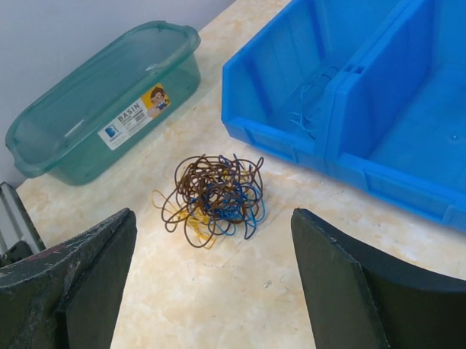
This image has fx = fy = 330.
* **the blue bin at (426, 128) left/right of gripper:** right
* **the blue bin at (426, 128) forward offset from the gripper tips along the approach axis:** 7.3 in
